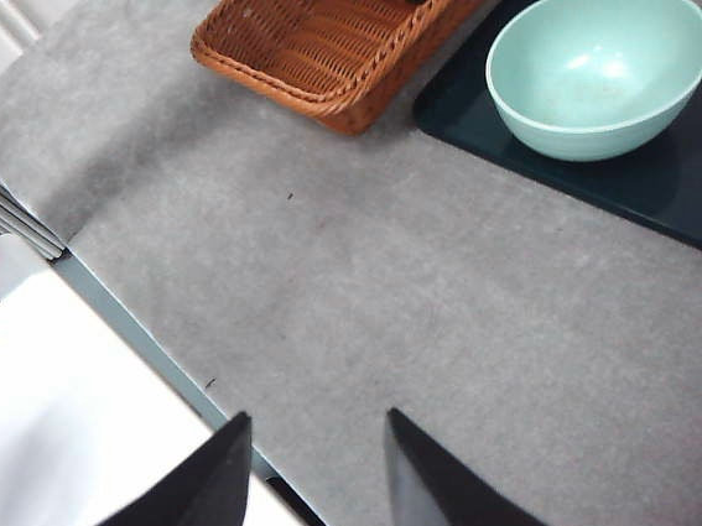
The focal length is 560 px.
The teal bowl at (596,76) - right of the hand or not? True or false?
True.

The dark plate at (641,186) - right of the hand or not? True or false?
True.

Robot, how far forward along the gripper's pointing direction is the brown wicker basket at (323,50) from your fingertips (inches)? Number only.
17.0

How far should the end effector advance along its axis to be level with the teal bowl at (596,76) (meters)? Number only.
0.301

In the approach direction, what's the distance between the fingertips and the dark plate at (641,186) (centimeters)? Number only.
23.4

